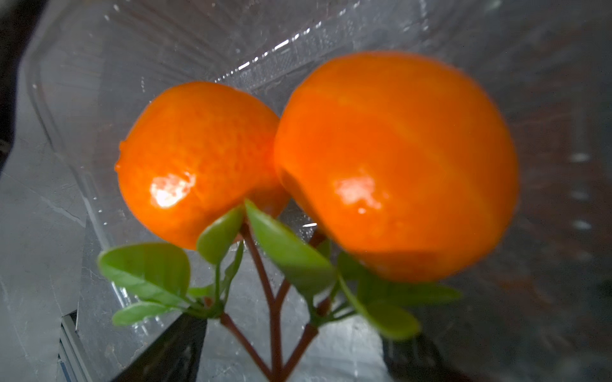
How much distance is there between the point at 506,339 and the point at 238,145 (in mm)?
120

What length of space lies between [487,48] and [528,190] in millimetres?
52

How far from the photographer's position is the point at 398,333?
6.3 centimetres

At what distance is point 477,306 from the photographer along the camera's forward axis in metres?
0.083

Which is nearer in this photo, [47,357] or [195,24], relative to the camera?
[195,24]

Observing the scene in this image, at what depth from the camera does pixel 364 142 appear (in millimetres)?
58

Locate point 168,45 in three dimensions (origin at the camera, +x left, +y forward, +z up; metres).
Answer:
(0.121, 0.206, 0.131)

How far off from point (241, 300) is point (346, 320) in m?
0.076

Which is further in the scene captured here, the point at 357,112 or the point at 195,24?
the point at 195,24

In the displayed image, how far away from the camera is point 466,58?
0.086 meters

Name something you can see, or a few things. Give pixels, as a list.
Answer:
- clear container (198, 39)

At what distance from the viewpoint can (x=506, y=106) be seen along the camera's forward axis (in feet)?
0.261

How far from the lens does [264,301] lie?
13.9cm

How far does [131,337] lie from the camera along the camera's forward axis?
238 millimetres

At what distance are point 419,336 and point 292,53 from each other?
0.145 metres

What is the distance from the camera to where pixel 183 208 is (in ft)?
0.266

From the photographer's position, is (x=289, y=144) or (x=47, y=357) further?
(x=47, y=357)

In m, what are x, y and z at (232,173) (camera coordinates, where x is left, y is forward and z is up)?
(0.023, 0.081, 0.006)
